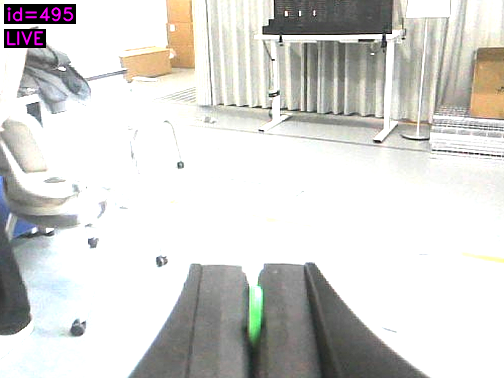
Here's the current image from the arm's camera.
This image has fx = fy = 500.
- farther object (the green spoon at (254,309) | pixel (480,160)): pixel (480,160)
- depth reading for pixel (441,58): 4.20 m
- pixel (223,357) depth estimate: 0.09 m
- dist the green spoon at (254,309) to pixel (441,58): 4.54 m
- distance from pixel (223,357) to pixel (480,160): 3.73 m
